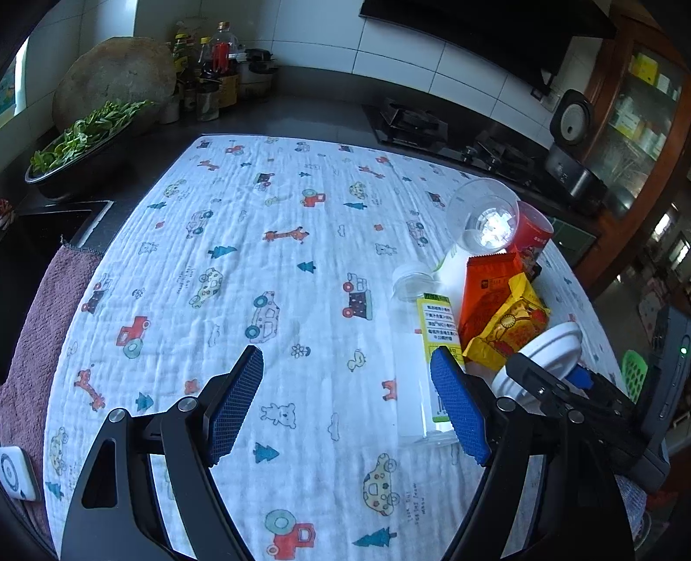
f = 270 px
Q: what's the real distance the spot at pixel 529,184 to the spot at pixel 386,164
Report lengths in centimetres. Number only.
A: 66.8
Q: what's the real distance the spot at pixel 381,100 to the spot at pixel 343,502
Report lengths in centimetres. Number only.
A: 116.7
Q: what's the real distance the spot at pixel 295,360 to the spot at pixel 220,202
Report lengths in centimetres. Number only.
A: 23.7
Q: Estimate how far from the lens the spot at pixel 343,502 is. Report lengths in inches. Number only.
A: 5.6
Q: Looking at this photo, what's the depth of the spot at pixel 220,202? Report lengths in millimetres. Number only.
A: 321
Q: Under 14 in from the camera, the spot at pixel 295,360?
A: Yes
